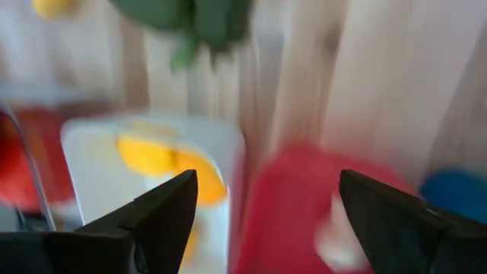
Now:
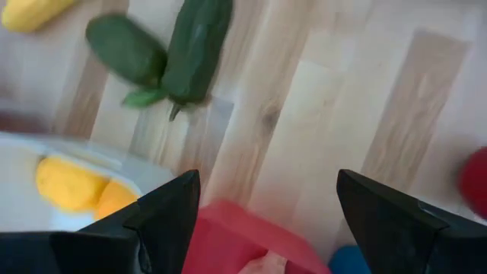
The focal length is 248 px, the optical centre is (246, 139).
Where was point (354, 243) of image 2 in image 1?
[452, 164]
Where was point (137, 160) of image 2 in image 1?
[197, 117]
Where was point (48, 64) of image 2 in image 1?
[89, 41]
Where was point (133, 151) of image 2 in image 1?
[192, 108]
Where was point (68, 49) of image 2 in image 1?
[100, 20]
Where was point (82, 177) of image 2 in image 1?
[155, 146]
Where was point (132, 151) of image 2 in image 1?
[190, 108]
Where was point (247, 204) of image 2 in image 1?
[320, 140]
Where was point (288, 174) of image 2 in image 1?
[361, 101]
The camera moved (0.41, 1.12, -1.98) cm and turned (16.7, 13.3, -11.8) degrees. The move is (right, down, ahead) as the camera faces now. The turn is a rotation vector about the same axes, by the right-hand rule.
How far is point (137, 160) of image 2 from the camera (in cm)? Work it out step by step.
Match in image 1: (197, 117)
Lens distortion: small
Without the rotation = (197, 117) rotated by (-16.7, -13.3, 11.8) degrees = (131, 174)
Disparity in y = 174 - 160 = 14 px
Pixels from centre = 174 - 139 = 35 px
Depth = (focal length * move down - pixels from centre * move ahead) / disparity = (248 * 1.12 - 35 * (-1.98)) / 14 = (277.76 - (-69.3)) / 14 = 347.06 / 14 = 24.8 cm
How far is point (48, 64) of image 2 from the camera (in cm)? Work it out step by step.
Match in image 1: (89, 41)
Lens distortion: small
Without the rotation = (89, 41) rotated by (-16.7, -13.3, 11.8) degrees = (35, 70)
Disparity in x = 35 - 48 = -13 px
Pixels from centre = 35 - 246 = -211 px
Depth = (focal length * move right - pixels from centre * move ahead) / disparity = (248 * 0.41 - (-211) * (-1.98)) / (-13) = (101.68 - 417.78) / (-13) = -316.1 / (-13) = 24.3 cm
